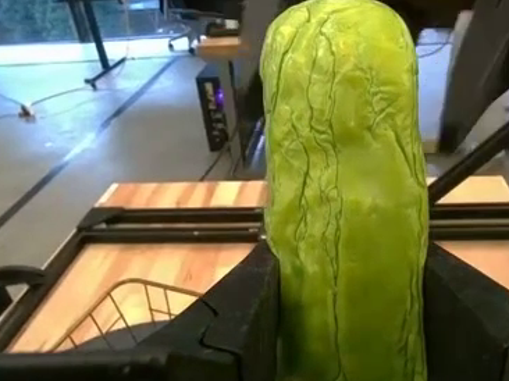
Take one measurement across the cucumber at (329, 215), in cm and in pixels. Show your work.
Actual size ≈ 3.4 cm
Opposite edges: (265, 218), (427, 212)
Size in pixels = √((427 − 265)² + (218 − 212)²) = 162 px
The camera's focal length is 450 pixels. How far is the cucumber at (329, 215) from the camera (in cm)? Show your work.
Depth = focal length × actual size ÷ size in pixels = 450 × 3.4 ÷ 162 = 9.4 cm
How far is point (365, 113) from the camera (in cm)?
9.1
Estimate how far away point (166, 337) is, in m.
0.062
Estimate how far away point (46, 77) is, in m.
4.683
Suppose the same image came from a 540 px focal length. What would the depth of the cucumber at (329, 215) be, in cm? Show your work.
Depth = focal length × actual size ÷ size in pixels = 540 × 3.4 ÷ 162 = 11.3 cm
